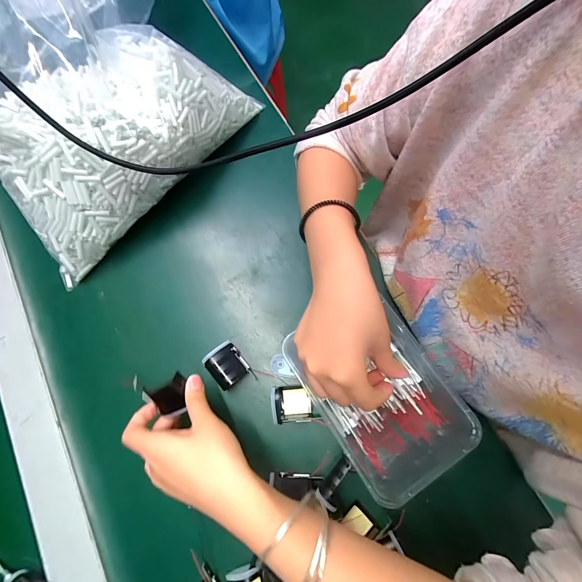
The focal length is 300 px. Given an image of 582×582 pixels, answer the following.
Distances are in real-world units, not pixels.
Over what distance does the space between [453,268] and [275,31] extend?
2.858ft

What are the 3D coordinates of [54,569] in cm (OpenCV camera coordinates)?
(-22.3, 26.3, 27.9)

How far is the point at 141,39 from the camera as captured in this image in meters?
0.331

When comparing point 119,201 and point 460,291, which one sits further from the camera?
point 119,201

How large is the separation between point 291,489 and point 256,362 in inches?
4.94

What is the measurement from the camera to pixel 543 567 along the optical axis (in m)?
0.179

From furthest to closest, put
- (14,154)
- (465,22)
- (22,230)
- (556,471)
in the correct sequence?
(22,230), (14,154), (556,471), (465,22)

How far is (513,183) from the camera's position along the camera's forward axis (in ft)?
0.610

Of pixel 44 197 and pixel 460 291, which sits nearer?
pixel 460 291

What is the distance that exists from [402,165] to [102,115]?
289 mm

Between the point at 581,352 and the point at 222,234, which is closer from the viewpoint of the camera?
the point at 581,352

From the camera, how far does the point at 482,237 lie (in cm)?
21.7

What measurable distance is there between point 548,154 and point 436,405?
0.230 metres

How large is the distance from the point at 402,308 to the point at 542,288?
14.1 centimetres

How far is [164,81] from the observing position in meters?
0.305

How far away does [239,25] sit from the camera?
646mm

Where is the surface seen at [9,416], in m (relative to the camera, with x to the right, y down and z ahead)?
(-0.302, 0.135, 0.318)

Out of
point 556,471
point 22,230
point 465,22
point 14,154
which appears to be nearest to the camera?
point 465,22

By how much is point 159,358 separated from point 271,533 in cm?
21.1

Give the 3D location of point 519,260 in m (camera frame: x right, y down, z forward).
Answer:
(0.154, -0.021, 0.199)

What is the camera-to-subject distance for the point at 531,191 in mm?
177

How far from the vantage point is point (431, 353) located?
11.91 inches

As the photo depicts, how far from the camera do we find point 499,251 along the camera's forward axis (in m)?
0.205
